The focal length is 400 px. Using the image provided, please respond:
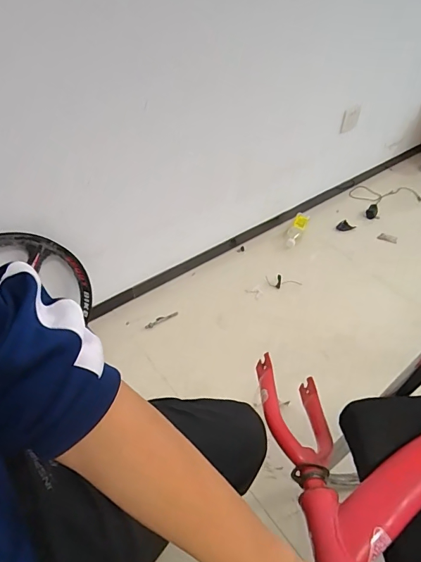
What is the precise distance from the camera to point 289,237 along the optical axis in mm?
1422

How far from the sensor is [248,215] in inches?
57.52

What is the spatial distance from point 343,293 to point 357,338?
0.191 metres

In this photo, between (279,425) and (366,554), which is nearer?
(366,554)

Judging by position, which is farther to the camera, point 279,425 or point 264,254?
point 264,254

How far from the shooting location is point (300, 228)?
1471 mm

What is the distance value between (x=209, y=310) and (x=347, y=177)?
90.5 centimetres

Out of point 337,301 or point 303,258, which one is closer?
point 337,301

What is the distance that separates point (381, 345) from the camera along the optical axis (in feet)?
3.600

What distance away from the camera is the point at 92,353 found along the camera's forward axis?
28.8 cm

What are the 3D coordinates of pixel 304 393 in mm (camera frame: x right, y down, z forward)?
(167, 200, 708)

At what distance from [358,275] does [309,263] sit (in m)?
0.170

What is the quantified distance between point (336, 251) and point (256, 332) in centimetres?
48.6

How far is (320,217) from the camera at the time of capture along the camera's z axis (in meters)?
1.579

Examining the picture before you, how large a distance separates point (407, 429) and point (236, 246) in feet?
3.343

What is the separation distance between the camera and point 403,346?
107.0 centimetres

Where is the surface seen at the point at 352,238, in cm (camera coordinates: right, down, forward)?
(54.4, -16.3, 152.6)

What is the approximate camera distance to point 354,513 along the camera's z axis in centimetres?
44.6

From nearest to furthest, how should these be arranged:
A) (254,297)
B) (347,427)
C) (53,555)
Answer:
(53,555), (347,427), (254,297)

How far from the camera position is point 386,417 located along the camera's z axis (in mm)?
531

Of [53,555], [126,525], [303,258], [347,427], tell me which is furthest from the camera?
[303,258]

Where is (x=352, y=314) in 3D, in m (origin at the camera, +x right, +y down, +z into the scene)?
(0.430, 0.101, 1.206)

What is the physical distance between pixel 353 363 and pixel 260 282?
1.319 feet
